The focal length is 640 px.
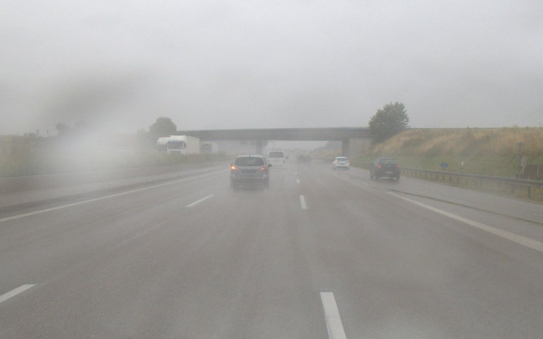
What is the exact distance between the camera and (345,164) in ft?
241

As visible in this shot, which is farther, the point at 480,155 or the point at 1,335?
the point at 480,155

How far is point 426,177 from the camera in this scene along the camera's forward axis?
5092 centimetres

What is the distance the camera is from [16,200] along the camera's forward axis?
722 inches

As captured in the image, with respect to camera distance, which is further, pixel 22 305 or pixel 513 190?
pixel 513 190

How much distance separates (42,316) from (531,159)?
3773 centimetres

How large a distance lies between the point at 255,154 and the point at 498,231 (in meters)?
15.2

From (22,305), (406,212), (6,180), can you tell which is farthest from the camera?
(6,180)

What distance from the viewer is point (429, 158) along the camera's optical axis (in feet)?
216

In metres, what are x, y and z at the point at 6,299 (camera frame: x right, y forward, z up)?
(-2.83, 6.94, -1.32)

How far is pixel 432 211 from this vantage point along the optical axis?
17.9 meters

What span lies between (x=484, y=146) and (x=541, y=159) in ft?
47.7

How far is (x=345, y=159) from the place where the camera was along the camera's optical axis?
7338 cm

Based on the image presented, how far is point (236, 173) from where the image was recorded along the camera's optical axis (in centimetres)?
2699

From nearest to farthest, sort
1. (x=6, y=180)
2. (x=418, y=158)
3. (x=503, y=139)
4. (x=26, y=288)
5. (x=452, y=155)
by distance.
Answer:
1. (x=26, y=288)
2. (x=6, y=180)
3. (x=503, y=139)
4. (x=452, y=155)
5. (x=418, y=158)

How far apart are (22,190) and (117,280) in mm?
12900

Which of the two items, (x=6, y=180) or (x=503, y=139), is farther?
(x=503, y=139)

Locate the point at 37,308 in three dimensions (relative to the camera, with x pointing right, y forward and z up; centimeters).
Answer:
(-235, 655, -133)

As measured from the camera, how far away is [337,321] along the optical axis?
6.00m

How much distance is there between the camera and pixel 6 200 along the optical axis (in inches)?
711

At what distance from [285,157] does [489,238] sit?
4961cm

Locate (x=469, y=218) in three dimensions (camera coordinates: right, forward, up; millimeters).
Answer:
(4940, 15898, -1171)

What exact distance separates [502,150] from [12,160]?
3578 cm
